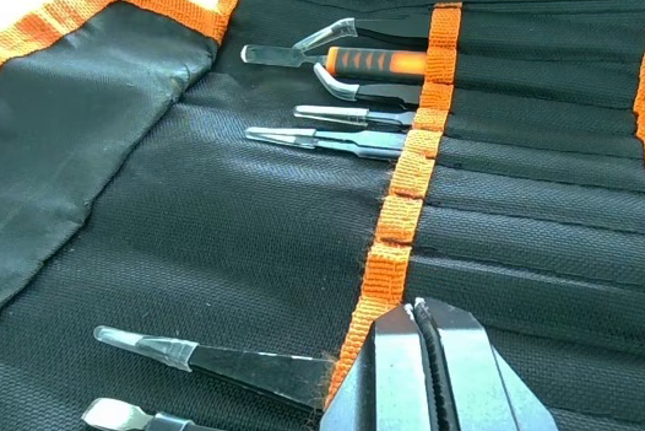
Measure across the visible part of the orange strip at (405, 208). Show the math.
True span ≈ 1.0 cm
Opposite edges: (384, 202), (419, 212)
Span in pixels = sqrt((419 - 384)^2 + (212 - 202)^2) = 36 px
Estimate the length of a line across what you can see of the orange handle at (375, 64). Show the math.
True span ≈ 3.3 cm
Opposite edges: (326, 62), (424, 67)
Span in pixels = sqrt((424 - 326)^2 + (67 - 62)^2) = 98 px
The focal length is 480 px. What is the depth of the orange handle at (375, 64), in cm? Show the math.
Depth = focal length * true span / span in pixels = 480 * 3.3 / 98 = 16.2 cm
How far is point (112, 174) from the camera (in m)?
0.142
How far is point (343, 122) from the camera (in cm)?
15.2
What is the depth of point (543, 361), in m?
0.105
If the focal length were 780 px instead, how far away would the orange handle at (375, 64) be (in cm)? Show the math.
Depth = focal length * true span / span in pixels = 780 * 3.3 / 98 = 26.3 cm
